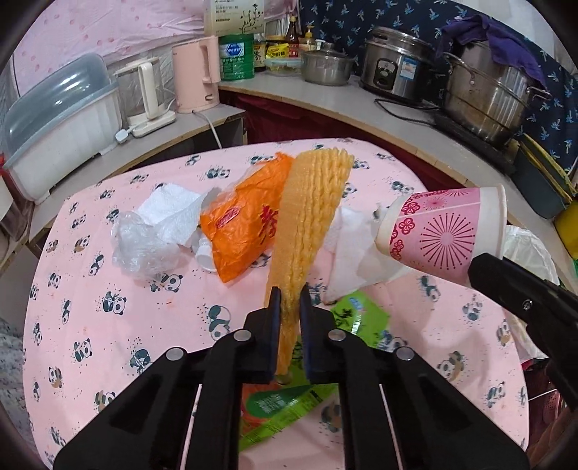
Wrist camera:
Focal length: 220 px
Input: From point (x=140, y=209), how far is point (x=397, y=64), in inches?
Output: 30.2 inches
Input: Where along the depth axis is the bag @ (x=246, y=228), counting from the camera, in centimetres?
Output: 18.8 centimetres
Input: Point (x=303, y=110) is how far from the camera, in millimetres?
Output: 509 millimetres
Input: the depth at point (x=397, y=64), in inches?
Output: 18.9 inches
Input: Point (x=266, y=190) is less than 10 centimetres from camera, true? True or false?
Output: false
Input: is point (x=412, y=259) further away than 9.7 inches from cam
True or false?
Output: false
